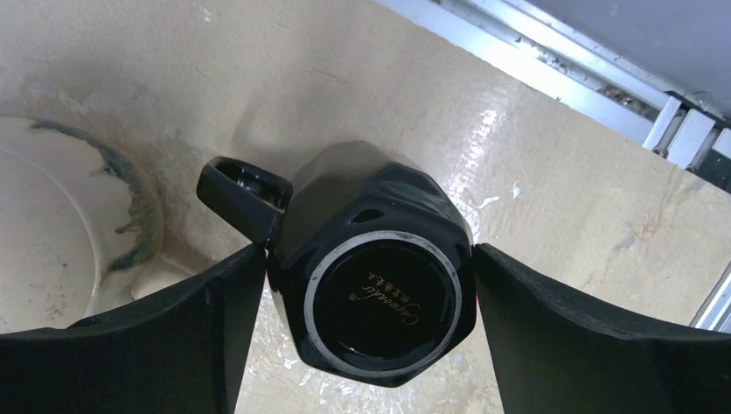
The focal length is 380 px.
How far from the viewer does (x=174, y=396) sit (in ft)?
0.266

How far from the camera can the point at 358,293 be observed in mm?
114

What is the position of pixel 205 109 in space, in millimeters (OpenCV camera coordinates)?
(-84, -51, 201)

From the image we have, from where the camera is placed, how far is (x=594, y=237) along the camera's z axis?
23.7 centimetres

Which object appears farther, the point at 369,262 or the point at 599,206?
the point at 599,206

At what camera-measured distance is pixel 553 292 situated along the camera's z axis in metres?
0.094

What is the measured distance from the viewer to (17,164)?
129mm

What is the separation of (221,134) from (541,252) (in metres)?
0.202

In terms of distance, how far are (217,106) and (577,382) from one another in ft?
0.641

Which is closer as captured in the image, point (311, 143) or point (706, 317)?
point (311, 143)

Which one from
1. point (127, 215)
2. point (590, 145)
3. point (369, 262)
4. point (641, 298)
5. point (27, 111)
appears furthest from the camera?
point (641, 298)

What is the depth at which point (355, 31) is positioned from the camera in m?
0.199

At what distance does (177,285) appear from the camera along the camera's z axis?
0.324ft

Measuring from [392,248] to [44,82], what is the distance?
0.201 meters

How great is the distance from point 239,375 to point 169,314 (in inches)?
1.97

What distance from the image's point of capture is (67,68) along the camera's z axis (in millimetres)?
191

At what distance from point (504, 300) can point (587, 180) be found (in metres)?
0.155

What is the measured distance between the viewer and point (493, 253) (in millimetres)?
129

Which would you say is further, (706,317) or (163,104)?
(706,317)

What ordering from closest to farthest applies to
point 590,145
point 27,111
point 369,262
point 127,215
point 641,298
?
point 369,262 → point 127,215 → point 27,111 → point 590,145 → point 641,298

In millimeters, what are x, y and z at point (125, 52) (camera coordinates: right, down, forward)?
(-121, -78, 192)

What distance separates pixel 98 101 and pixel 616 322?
0.772 ft

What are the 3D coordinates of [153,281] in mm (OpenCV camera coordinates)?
(-121, 42, 217)
